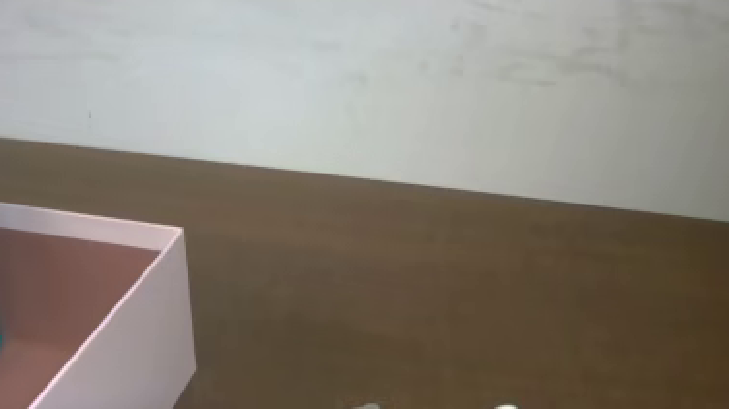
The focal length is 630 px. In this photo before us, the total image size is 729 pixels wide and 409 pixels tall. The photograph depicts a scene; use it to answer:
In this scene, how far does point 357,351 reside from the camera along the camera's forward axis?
15.31 inches

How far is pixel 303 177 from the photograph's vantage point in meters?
0.633

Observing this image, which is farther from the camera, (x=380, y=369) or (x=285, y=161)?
(x=285, y=161)

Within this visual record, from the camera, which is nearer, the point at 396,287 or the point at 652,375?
the point at 652,375

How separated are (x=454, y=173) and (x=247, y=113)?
0.209 metres

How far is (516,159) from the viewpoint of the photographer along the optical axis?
60.6 centimetres

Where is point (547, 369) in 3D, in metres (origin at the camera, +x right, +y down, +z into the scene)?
(0.116, 0.104, 0.386)

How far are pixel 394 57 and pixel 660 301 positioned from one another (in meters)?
0.307

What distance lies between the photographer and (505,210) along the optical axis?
59.5cm

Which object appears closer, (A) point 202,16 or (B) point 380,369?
(B) point 380,369

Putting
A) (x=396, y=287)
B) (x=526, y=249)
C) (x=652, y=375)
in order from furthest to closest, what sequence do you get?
(x=526, y=249) > (x=396, y=287) > (x=652, y=375)

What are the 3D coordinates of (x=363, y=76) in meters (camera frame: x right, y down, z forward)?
(0.000, -0.117, 0.589)

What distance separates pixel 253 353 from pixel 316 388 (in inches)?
1.94

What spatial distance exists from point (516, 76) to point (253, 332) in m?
0.333

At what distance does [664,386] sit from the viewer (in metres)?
0.377

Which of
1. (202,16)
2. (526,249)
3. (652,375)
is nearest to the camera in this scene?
(652,375)

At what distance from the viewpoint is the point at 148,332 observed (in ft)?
0.957

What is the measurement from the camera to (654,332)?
0.429 meters

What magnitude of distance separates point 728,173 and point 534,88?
0.207 m

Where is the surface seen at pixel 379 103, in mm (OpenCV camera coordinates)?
(15, -94, 599)

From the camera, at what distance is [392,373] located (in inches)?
14.69

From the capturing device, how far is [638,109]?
1.868ft

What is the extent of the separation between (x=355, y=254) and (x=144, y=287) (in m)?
0.233
